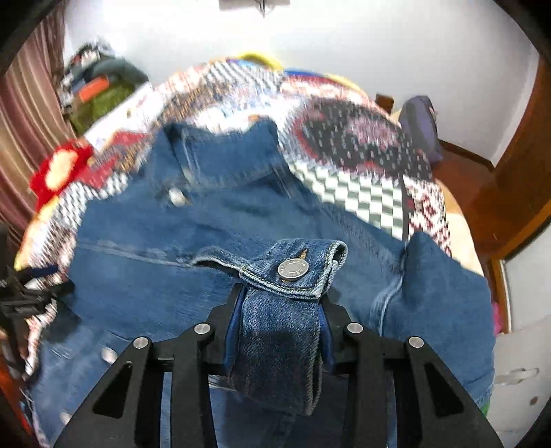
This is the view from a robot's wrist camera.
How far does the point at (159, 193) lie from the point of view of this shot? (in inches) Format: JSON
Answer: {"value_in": 9.4}
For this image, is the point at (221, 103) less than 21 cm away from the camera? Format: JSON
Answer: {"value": false}
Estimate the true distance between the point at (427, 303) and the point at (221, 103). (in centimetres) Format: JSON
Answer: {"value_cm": 54.1}
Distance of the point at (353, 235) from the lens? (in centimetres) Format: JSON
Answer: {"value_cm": 20.7}
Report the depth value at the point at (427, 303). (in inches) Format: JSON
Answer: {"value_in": 4.7}
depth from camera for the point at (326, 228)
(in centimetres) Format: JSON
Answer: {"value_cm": 21.3}
